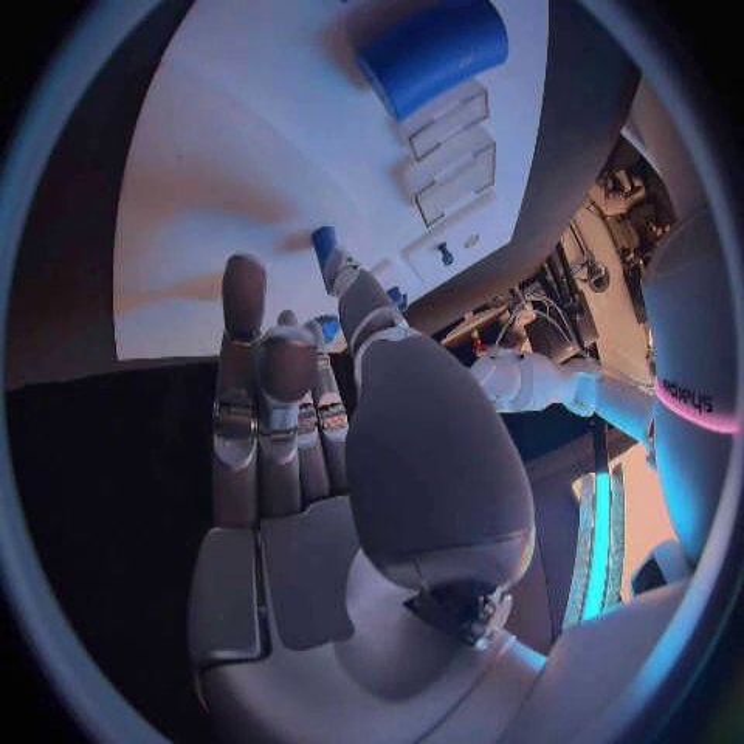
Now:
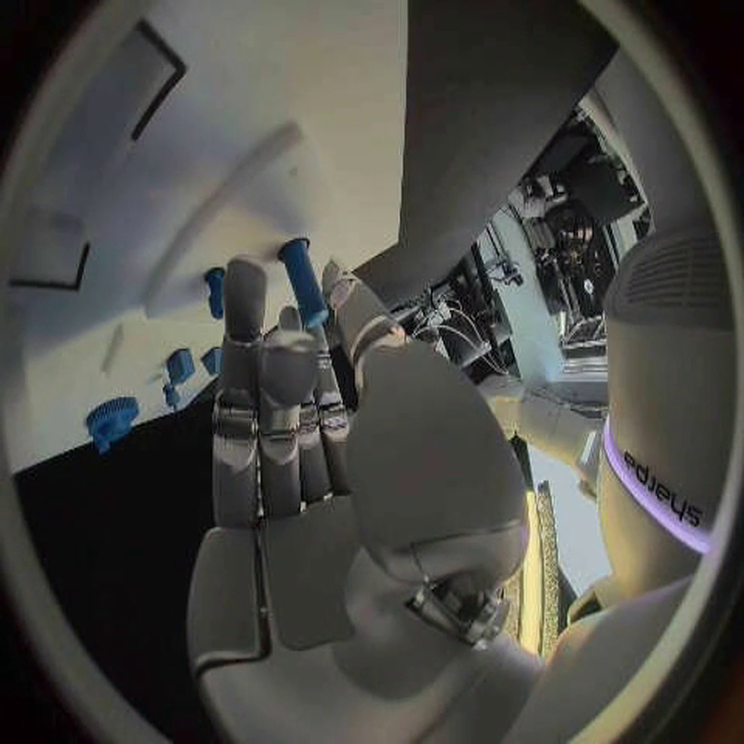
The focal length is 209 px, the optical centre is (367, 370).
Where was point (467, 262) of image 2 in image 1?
[554, 262]
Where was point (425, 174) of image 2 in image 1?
[530, 203]
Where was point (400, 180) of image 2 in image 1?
[518, 207]
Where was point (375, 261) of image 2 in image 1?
[495, 253]
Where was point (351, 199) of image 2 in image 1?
[497, 217]
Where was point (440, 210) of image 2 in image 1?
[536, 220]
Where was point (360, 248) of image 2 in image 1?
[492, 243]
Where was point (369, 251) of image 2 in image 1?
[495, 246]
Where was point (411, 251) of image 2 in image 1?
[515, 248]
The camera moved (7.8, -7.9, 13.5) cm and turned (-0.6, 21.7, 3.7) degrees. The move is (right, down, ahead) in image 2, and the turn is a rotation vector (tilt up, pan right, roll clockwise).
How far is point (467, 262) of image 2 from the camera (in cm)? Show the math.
Match in image 1: (554, 262)
Lens distortion: too large to triangulate
Depth by eye: about 49.2 cm
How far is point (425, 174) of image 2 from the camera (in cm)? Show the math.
Match in image 1: (530, 203)
Lens distortion: too large to triangulate
Depth by eye: about 12.8 cm
